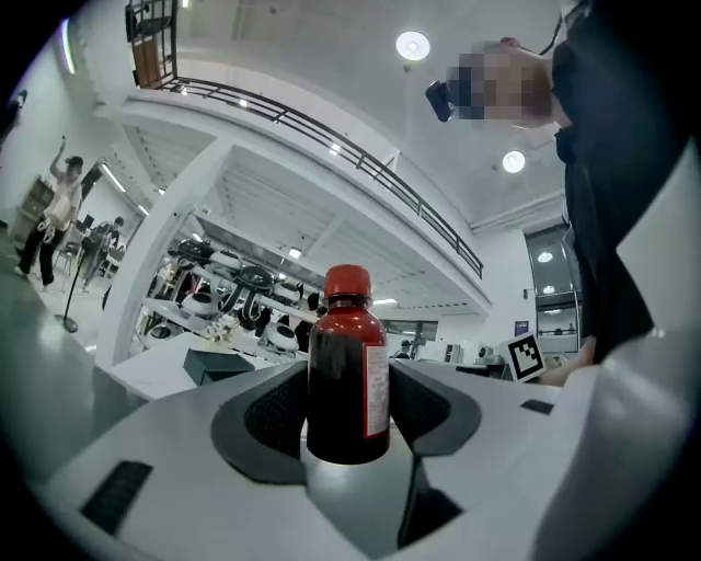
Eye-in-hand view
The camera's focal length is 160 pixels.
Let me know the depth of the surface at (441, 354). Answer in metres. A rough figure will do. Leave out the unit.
3.3
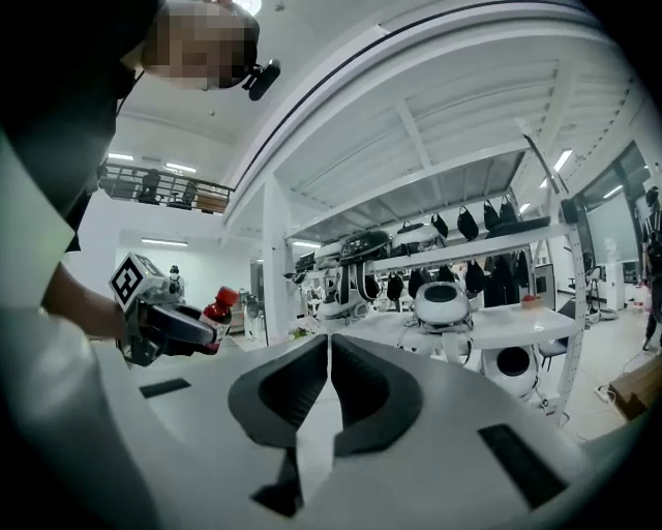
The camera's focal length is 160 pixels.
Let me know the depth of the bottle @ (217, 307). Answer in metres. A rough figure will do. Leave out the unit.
0.2
